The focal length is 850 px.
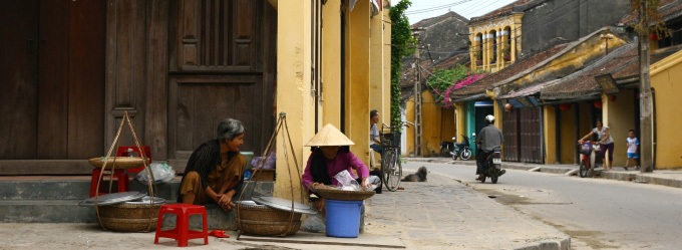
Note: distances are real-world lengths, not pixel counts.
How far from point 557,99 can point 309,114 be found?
76.2 feet

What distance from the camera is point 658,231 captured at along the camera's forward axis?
970 centimetres

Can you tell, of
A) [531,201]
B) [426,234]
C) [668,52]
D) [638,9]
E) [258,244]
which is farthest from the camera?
[668,52]

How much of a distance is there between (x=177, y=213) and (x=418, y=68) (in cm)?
3573

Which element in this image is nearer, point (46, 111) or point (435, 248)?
point (435, 248)

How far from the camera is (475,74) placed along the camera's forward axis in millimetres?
45125

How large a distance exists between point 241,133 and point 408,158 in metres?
37.4

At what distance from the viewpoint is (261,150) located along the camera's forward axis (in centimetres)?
927

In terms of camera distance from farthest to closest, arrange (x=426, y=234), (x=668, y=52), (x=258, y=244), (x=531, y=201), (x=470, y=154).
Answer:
(x=470, y=154) > (x=668, y=52) > (x=531, y=201) > (x=426, y=234) > (x=258, y=244)

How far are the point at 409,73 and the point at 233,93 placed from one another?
4447 centimetres

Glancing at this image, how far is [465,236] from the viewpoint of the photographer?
833 cm

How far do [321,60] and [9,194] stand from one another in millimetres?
4336

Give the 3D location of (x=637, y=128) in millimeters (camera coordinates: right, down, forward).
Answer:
(9224, 94, 26391)

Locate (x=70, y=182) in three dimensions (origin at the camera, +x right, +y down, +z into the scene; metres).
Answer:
(-2.72, 0.58, 8.54)

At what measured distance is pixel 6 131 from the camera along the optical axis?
9258mm

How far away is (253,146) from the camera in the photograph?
9.30 m

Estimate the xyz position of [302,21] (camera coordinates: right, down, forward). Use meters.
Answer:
(-0.37, -1.00, 8.17)

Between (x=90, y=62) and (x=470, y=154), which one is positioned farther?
(x=470, y=154)

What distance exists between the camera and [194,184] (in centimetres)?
781

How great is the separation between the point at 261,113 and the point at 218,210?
5.01 ft

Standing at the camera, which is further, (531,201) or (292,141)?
(531,201)

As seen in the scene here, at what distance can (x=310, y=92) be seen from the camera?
8.84 meters

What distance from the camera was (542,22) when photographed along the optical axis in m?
40.6
